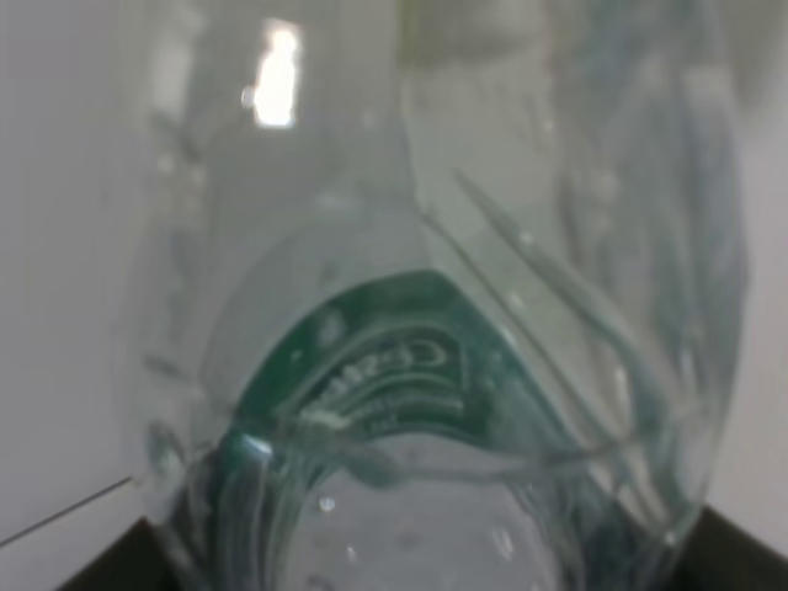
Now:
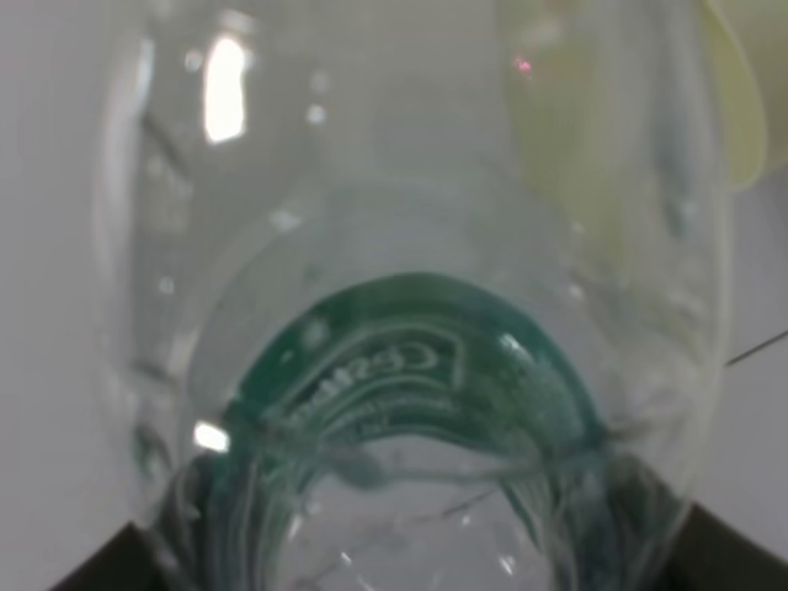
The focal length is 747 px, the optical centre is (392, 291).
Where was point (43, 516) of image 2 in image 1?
out of view
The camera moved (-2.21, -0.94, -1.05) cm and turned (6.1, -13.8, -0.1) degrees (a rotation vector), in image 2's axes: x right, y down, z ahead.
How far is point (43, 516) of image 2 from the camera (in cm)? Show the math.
Match in image 1: out of view, so can't triangulate
Depth by eye ≈ 31.8 cm
